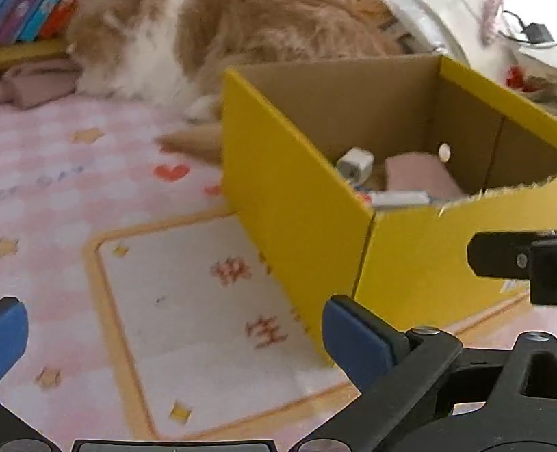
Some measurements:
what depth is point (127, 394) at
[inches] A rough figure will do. 11 in
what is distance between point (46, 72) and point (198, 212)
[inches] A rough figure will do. 14 in
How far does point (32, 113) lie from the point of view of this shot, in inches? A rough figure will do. 22 in
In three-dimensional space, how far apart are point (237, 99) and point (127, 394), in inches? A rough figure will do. 9 in
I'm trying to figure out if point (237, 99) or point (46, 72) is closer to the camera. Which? Point (237, 99)
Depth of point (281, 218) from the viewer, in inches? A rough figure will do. 14 in
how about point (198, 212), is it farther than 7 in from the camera Yes
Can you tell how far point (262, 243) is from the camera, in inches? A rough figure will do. 15 in
